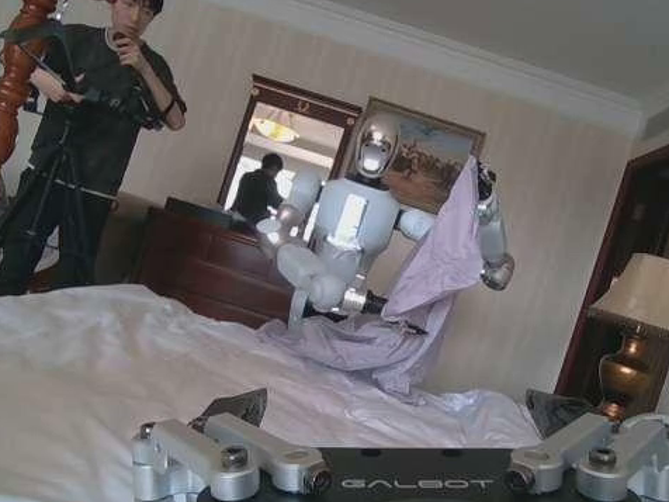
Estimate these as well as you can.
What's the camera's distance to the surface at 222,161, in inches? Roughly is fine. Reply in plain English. From the viewpoint of this photo, the surface at 222,161 is 148 in away.
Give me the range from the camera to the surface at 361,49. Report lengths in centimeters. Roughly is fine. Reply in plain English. The surface at 361,49 is at a depth of 372 cm.
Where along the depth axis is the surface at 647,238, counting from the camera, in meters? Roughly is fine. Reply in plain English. From the lens, the surface at 647,238 is about 3.40 m away.
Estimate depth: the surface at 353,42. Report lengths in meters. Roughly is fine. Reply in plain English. In this image, the depth of the surface at 353,42 is roughly 3.73 m.
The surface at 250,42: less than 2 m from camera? no
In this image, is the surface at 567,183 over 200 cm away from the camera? yes
